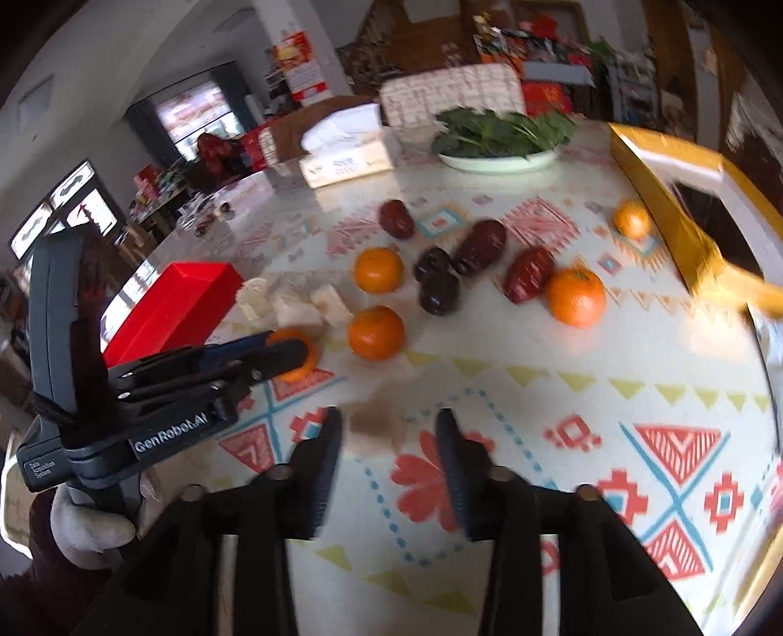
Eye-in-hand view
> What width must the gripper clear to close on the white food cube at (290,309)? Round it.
2 cm
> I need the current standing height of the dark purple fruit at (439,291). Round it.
2 cm
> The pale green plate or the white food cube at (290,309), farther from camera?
the pale green plate
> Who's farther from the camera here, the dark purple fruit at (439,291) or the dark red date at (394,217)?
the dark red date
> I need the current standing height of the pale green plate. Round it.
2 cm
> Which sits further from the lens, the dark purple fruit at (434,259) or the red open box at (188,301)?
the red open box
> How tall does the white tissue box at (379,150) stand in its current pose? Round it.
5 cm
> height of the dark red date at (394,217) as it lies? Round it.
3 cm
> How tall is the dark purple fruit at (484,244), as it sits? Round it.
3 cm
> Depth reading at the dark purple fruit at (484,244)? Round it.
19 cm
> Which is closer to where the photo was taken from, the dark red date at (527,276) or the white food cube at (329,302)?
the dark red date
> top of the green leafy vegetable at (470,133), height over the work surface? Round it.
6 cm
